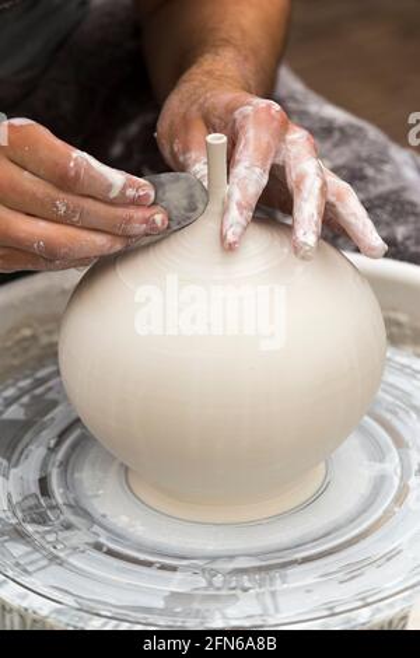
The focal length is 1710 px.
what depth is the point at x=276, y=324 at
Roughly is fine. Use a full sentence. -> By my estimate, the point at x=276, y=324 is 988 mm from the camera.
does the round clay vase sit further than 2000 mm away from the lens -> no
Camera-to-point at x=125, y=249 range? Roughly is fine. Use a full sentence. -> The depth of the point at x=125, y=249 is 1033 mm.
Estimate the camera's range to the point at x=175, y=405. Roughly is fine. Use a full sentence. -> The depth of the point at x=175, y=405 is 990 mm.
